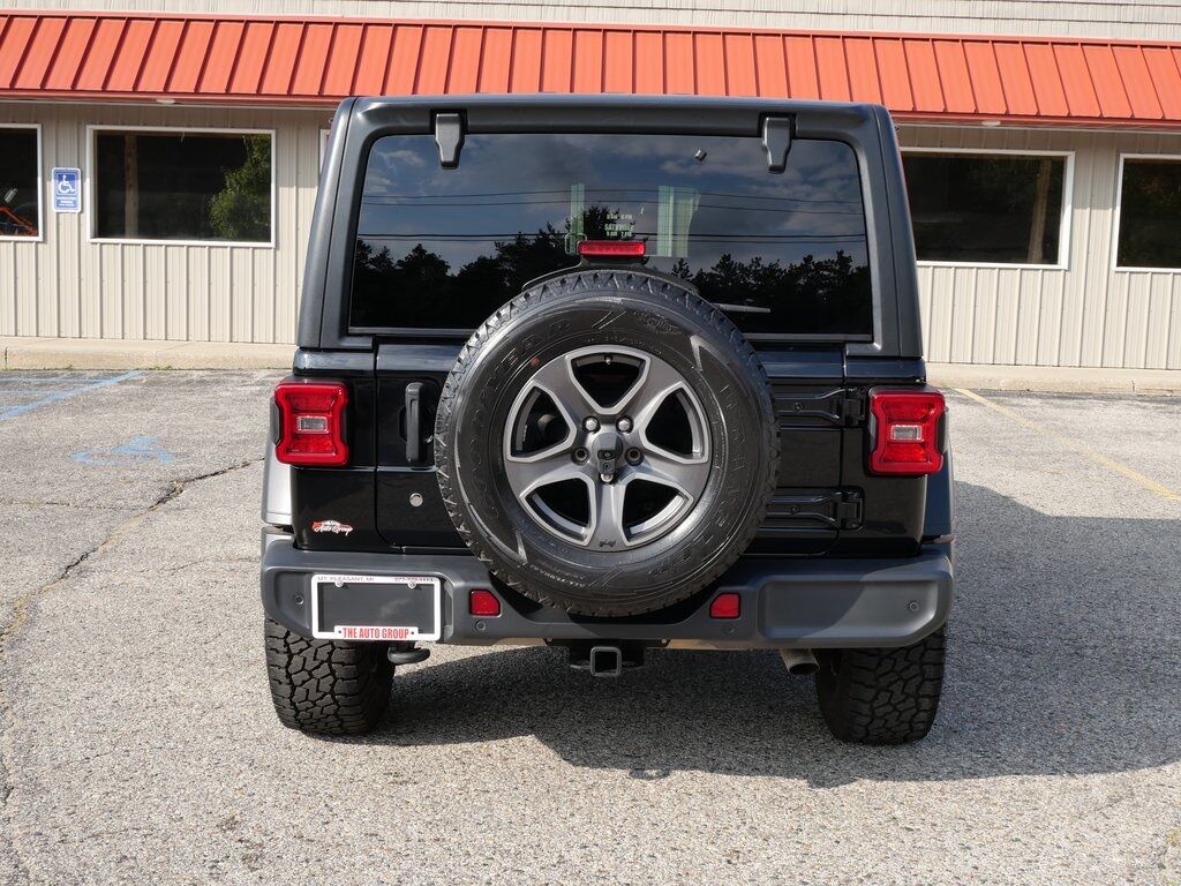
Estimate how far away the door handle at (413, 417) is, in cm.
356.7
